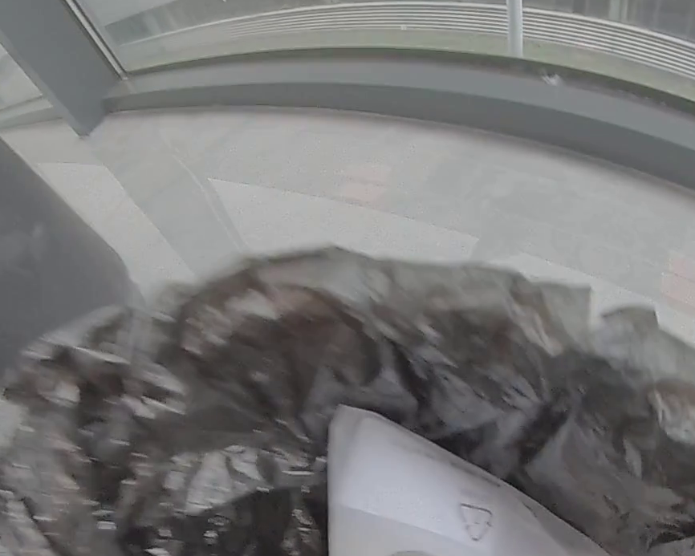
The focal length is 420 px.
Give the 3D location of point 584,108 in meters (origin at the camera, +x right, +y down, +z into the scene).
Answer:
(0.244, -0.187, 0.409)

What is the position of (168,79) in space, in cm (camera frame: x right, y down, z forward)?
(-33.2, -40.0, 76.3)

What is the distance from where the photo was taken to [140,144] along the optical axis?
71.8 centimetres

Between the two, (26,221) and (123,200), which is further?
(123,200)

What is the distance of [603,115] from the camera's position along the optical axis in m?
0.398

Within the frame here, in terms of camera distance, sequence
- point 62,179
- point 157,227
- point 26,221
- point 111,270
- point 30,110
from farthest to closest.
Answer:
point 30,110, point 62,179, point 157,227, point 111,270, point 26,221

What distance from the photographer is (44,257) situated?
29.2 centimetres

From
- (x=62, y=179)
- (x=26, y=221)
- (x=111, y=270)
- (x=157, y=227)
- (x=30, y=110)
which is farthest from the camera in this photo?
(x=30, y=110)

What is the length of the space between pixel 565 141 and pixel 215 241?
403 mm

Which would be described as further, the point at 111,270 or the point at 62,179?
the point at 62,179

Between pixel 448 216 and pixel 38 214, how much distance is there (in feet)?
1.204

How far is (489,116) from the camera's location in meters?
0.467

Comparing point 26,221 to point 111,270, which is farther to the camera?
point 111,270

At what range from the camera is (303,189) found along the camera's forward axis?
0.494 metres

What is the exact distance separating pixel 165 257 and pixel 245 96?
1.027 ft

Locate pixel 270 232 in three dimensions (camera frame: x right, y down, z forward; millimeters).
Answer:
(-84, -52, 464)

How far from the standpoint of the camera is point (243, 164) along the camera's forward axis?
1.846 ft

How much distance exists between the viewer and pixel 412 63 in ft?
1.748

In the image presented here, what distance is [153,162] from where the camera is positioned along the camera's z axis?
0.654m

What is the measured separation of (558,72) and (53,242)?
0.541 meters

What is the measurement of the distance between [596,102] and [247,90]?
1.569 feet

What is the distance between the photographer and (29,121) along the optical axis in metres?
1.161

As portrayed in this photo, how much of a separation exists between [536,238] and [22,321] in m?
0.436
